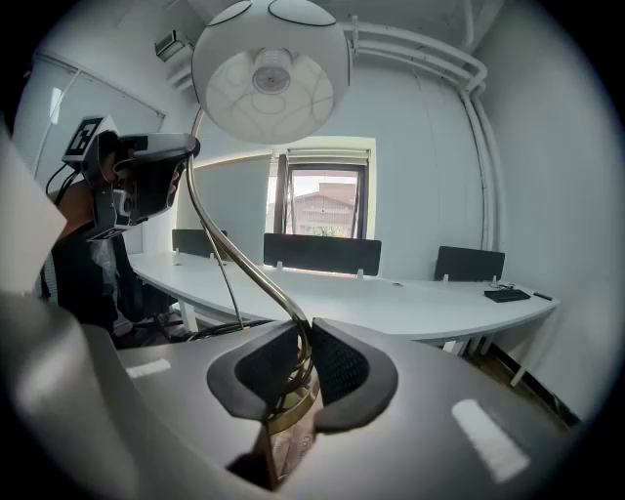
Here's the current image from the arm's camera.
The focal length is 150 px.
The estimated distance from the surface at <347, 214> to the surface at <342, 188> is 23.7 cm.
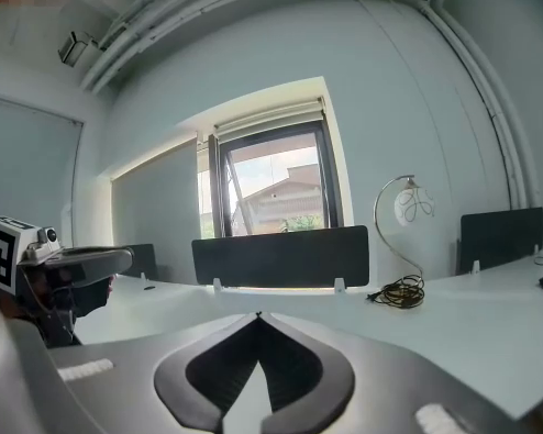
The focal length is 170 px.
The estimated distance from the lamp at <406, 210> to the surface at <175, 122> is 129.0 cm.
